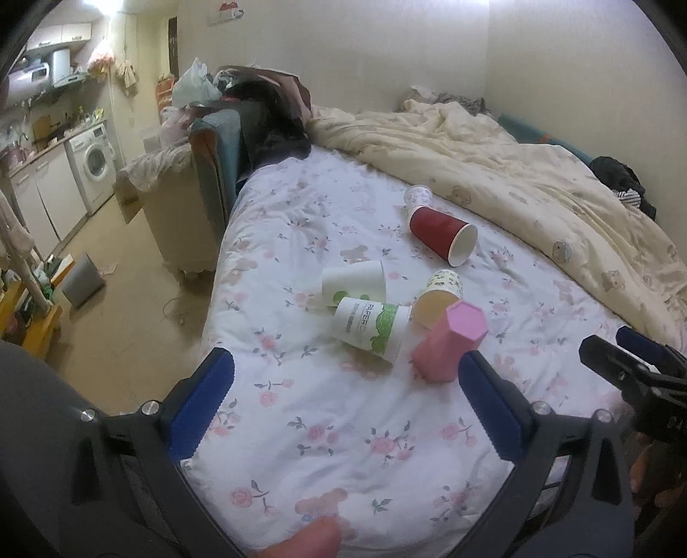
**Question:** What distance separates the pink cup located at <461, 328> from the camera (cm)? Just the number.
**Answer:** 24.4

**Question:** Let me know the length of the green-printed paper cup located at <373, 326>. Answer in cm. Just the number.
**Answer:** 8.1

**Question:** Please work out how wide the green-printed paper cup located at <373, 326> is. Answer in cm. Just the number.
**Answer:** 5.6

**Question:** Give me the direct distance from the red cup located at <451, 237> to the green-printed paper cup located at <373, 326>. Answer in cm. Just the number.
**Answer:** 24.2

